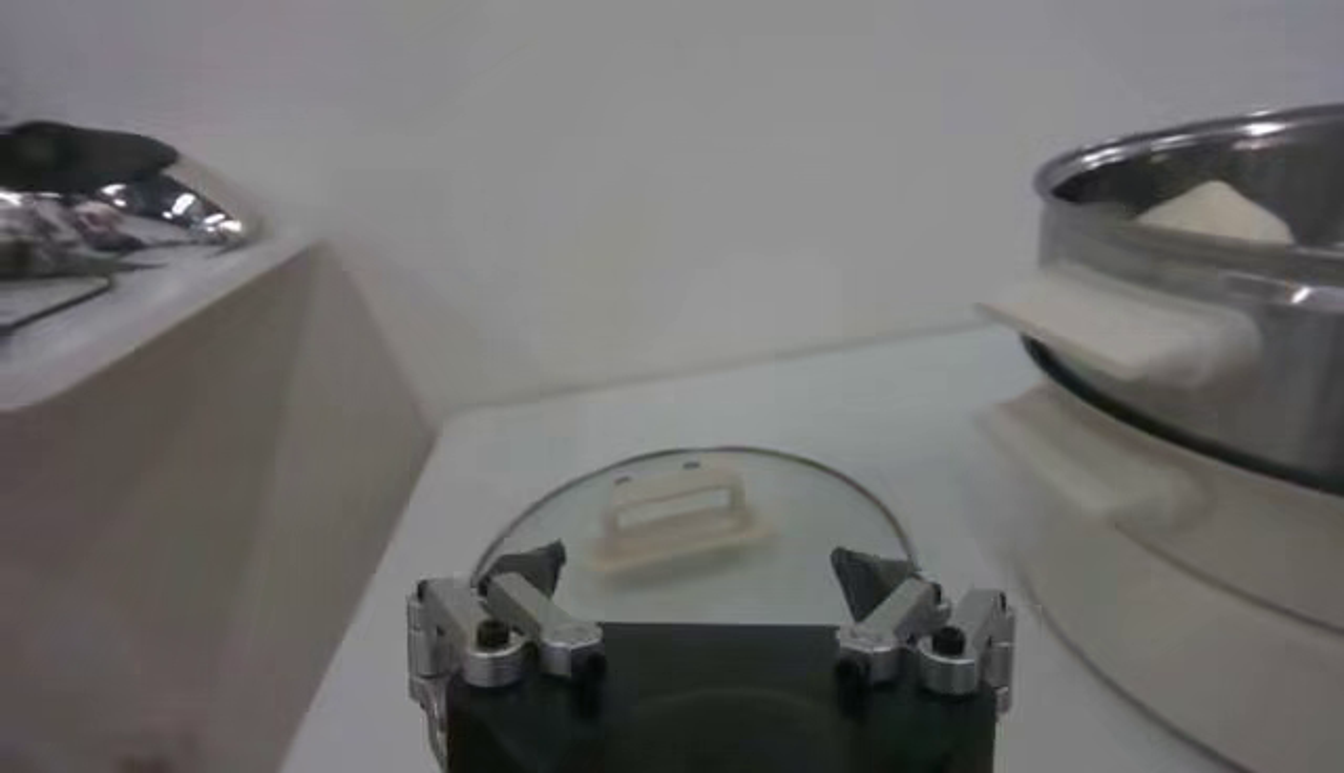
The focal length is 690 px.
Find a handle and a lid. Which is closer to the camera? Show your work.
Handle: at (1141, 335), depth ~ 21.8 cm
Lid: at (702, 532), depth ~ 41.1 cm
Depths: 21.8 < 41.1
Answer: handle
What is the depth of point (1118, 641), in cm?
30.6
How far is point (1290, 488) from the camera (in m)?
0.216
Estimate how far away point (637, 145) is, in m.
0.608
